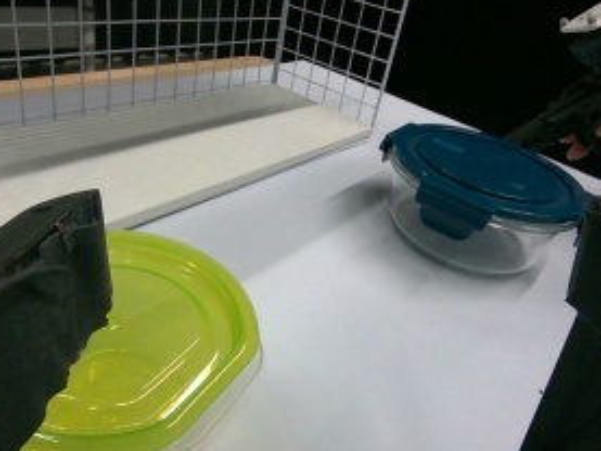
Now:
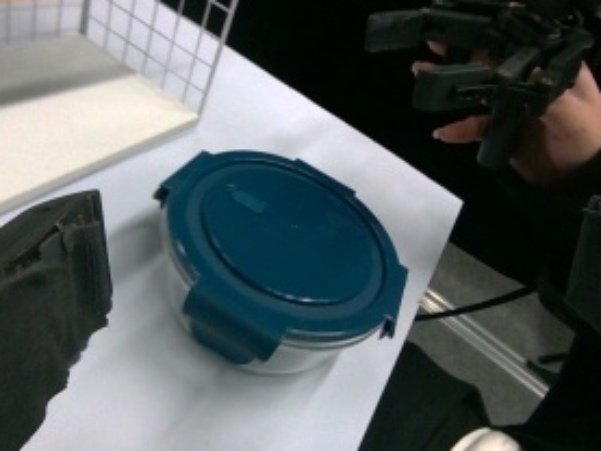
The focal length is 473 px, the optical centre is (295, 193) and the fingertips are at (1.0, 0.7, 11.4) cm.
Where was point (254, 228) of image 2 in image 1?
[459, 160]
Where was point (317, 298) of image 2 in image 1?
[517, 196]
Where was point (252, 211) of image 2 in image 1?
[455, 152]
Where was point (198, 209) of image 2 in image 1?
[415, 149]
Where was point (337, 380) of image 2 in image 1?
[544, 285]
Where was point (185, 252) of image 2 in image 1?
[413, 165]
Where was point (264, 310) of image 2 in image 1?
[477, 196]
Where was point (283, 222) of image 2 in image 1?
[479, 158]
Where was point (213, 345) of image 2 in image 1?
[438, 225]
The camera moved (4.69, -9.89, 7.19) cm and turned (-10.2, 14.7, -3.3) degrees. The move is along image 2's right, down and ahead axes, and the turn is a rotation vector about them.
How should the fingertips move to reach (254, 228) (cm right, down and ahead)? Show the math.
In image 1: (459, 160)
Lens distortion: small
Without the rotation = (459, 160) rotated by (10.2, -14.7, 3.3) degrees = (338, 83)
Parallax in y = 83 - 228 = -145 px
Pixels from centre = 83 - 193 = -110 px
Depth = (focal length * move down - pixels from centre * move ahead) / parallax = (473 * (-9.89) - (-110) * 7.19) / (-145) = (-4677.97 - (-790.9)) / (-145) = -3887.07 / (-145) = 26.8 cm
Right of the camera = (x - centre x) * depth / focal length = (254 - 295) * 26.8 / 473 = -2.3 cm
Down from the camera = (y - centre y) * depth / focal length = (228 - 193) * 26.8 / 473 = 2.0 cm
From the fingertips = (right, down, depth) - fingertips = (-2.3, 2.0, 26.8) - (1.0, 0.7, 11.4) = (-3.3, 1.3, 15.4) cm
Would the fingertips close on that exact spot? no
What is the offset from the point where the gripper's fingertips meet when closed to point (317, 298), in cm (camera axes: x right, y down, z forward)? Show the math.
In image 1: (517, 196)
Lens distortion: small
Without the rotation = (517, 196) rotated by (10.2, -14.7, 3.3) degrees = (386, 122)
Parallax in y = 122 - 298 = -176 px
Pixels from centre = 122 - 193 = -71 px
Depth = (focal length * move down - pixels from centre * move ahead) / parallax = (473 * (-9.89) - (-71) * 7.19) / (-176) = (-4677.97 - (-510.49)) / (-176) = -4167.48 / (-176) = 23.7 cm
Right of the camera = (x - centre x) * depth / focal length = (317 - 295) * 23.7 / 473 = 1.1 cm
Down from the camera = (y - centre y) * depth / focal length = (298 - 193) * 23.7 / 473 = 5.3 cm
From the fingertips = (right, down, depth) - fingertips = (1.1, 5.3, 23.7) - (1.0, 0.7, 11.4) = (0.1, 4.6, 12.3) cm
Would the fingertips close on that exact spot? no
